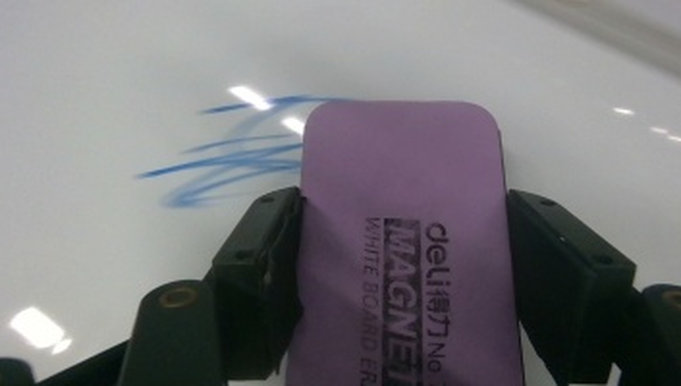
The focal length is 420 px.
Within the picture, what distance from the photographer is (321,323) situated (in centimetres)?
8.2

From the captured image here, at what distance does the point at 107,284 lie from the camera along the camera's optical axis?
12.6 centimetres

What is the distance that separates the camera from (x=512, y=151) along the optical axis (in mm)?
135

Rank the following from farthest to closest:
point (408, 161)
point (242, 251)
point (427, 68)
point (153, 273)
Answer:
point (427, 68), point (153, 273), point (408, 161), point (242, 251)

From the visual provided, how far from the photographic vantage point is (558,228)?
72mm

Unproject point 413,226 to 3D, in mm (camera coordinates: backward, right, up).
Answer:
(-86, 15, -7)

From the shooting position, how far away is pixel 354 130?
0.09 m

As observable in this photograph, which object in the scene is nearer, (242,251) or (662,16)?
(242,251)

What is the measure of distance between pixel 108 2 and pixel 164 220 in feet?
0.30

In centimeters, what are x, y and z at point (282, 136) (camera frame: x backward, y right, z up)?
(-14.0, -1.9, 1.9)

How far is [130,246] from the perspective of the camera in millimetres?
129

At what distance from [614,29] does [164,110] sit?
163 mm

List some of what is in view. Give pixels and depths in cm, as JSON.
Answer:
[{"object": "blue scribble", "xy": [232, 159], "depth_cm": 13.8}, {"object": "purple eraser", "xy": [406, 259], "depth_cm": 8.4}]

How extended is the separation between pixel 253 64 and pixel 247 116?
0.83 inches

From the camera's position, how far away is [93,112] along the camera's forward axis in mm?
146

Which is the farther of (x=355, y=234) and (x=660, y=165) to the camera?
(x=660, y=165)

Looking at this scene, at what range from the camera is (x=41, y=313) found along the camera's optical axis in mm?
123

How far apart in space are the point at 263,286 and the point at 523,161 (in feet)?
0.33
